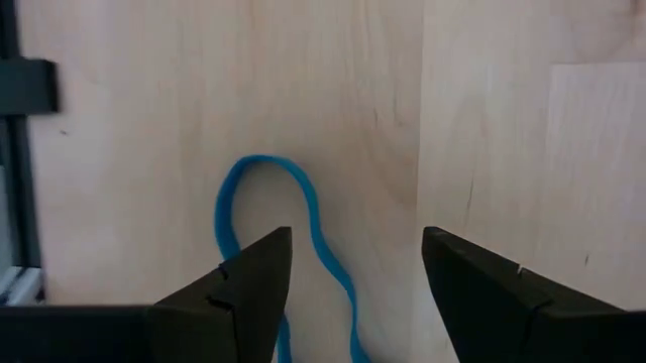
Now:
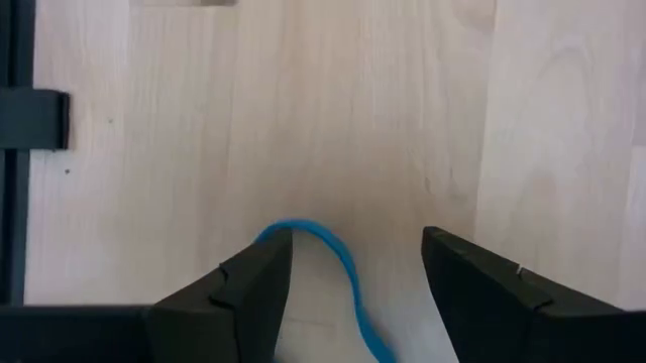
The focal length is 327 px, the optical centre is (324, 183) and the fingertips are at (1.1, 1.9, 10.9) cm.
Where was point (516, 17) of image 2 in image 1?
out of view
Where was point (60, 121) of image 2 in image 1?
[50, 87]
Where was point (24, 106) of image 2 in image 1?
[18, 75]
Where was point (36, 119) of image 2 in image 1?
[29, 87]
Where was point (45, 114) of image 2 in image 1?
[37, 82]
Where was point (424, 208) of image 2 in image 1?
[374, 136]
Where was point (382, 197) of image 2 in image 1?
[336, 130]
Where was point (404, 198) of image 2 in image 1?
[355, 129]
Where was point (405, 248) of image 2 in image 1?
[359, 179]
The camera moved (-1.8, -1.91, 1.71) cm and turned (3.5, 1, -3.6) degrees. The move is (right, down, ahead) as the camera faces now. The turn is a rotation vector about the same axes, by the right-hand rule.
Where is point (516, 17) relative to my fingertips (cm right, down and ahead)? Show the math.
Same point in image 1: out of view, so can't triangulate
Estimated depth ~ 11.4 cm
Right of the camera ~ 6.8 cm
Down from the camera ~ -5.9 cm
Offset = (right, down, depth) - fingertips = (6.8, -5.9, 11.4) - (1.1, 1.9, 10.9) = (5.7, -7.8, 0.5) cm
Between the fingers? no
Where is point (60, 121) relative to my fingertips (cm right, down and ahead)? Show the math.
Same point in image 1: (50, 87)
Lens distortion: small
With the camera's turn undone = (50, 87) rotated by (-3.5, -1, 3.6) degrees = (51, 90)
Shift in y = 90 - 121 = -31 px
Pixels from centre = 90 - 183 = -93 px
Depth = (focal length * move down - pixels from centre * move ahead) / shift = (327 * (-1.91) - (-93) * 1.71) / (-31) = (-624.57 - (-159.03)) / (-31) = -465.54 / (-31) = 15.0 cm
Right of the camera ~ -12.3 cm
Down from the camera ~ -2.9 cm
Offset = (right, down, depth) - fingertips = (-12.3, -2.9, 15.0) - (1.1, 1.9, 10.9) = (-13.4, -4.8, 4.1) cm
Between the fingers? no
